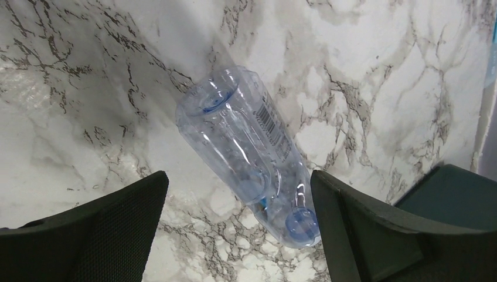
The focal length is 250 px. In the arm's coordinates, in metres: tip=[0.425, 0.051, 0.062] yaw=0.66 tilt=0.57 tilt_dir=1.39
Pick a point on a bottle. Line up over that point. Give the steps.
Bottle: at (232, 127)
Spot straight below the gripper: (213, 142)
Error right in the image ≈ 0.016 m
Error up in the image ≈ 0.008 m
Image right, in the arm's axes = (cos(yaw), sin(yaw)) = (cos(0.66), sin(0.66)) = (0.790, 0.613)
Image up, in the arm's axes = (-sin(yaw), cos(yaw)) = (-0.613, 0.790)
Move = error right · image right + error up · image up = 0.016 · (0.790, 0.613) + 0.008 · (-0.613, 0.790) = (0.008, 0.016) m
Goal = tip + move = (0.425, 0.051) + (0.008, 0.016) = (0.433, 0.067) m
Distance to move = √(0.008² + 0.016²) = 0.018 m
Lined up already (within 0.02 m)? 0.018 < 0.02, so yes
